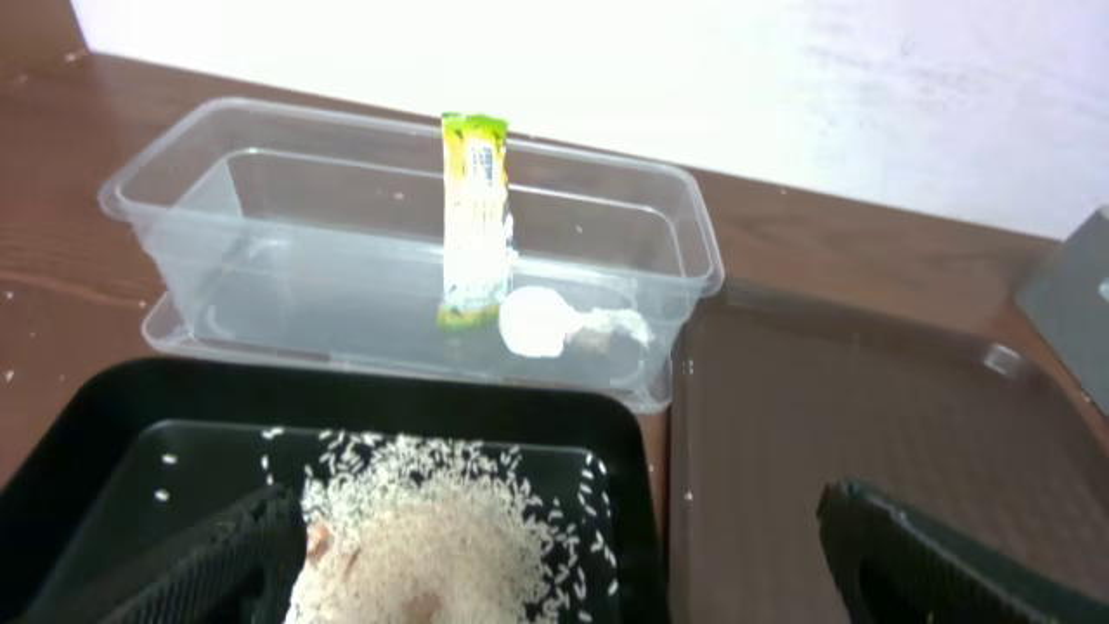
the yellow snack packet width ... 4.4 centimetres
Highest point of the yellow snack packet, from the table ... 11.7 centimetres
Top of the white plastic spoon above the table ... 8.0 centimetres
